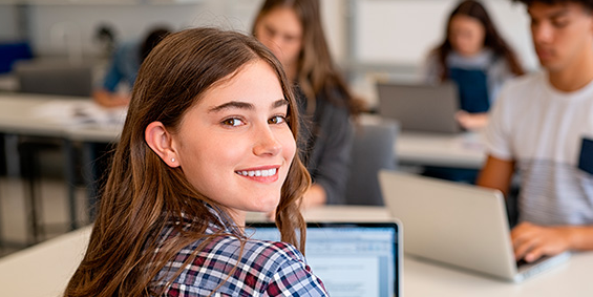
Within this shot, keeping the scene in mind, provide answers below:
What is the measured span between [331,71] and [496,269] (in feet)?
3.42

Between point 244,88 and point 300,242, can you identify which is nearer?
point 244,88

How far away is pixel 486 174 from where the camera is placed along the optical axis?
234 cm

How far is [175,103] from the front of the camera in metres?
1.07

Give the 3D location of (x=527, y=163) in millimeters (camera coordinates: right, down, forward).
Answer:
(680, 43, 2234)

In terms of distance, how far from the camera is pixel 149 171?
1111 millimetres

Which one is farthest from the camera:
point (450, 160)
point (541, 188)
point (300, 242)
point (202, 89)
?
point (450, 160)

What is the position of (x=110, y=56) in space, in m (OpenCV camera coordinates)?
(-1.54, -0.77, 6.29)

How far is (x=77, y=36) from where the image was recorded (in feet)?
21.9

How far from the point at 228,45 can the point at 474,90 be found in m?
3.16

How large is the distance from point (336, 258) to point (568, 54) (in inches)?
39.1

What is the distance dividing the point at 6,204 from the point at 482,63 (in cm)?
312

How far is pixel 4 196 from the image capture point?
16.7 ft

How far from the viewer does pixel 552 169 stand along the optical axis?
85.3 inches

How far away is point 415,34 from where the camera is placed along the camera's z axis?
5.42 meters

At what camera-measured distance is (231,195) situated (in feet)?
3.55

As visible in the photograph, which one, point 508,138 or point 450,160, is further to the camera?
point 450,160

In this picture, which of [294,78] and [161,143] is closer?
[161,143]

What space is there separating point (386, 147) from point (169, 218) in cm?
179

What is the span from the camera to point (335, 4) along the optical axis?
5.65 metres

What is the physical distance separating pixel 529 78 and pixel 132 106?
1.51m

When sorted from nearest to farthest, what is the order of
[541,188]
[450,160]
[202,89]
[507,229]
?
[202,89]
[507,229]
[541,188]
[450,160]

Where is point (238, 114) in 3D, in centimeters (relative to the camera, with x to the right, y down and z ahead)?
(-8, -5, 107)
